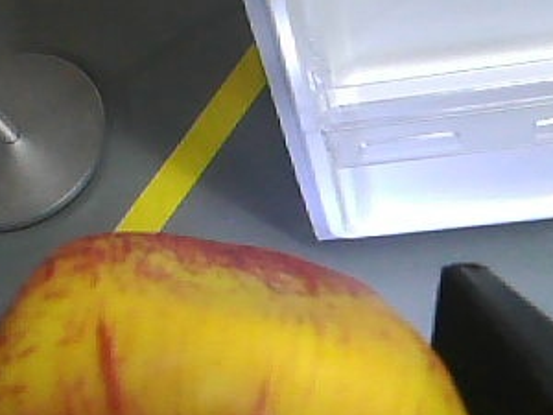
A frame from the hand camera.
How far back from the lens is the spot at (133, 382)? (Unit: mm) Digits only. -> 88
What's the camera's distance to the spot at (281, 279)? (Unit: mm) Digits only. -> 103
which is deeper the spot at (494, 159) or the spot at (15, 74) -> spot at (15, 74)
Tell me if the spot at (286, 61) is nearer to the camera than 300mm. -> no
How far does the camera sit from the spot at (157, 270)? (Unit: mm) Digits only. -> 99
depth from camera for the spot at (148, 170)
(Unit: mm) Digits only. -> 1218
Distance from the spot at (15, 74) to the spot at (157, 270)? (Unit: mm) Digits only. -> 1251
